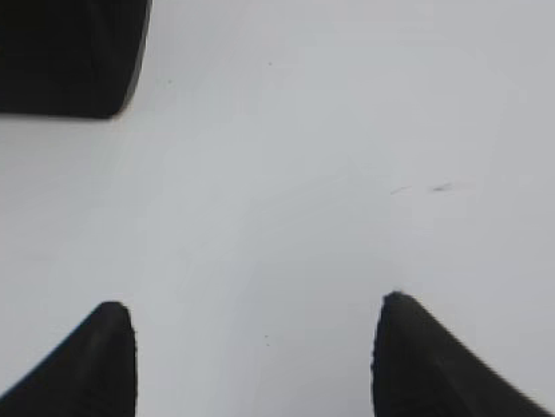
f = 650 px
How far is the point at [195, 292] from where the picture was taken in cm? Format: JSON
=> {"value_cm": 36.2}
I'm trying to figure out if the point at [75, 32] or the point at [221, 62] is closer to the camera. Which? Format: JSON
=> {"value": "point at [75, 32]"}
How far away from the viewer does the point at [56, 278] sit in cm? Format: JSON
=> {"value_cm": 36.4}
What's the depth to the point at [4, 28] in cm? Format: JSON
=> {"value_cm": 37.4}
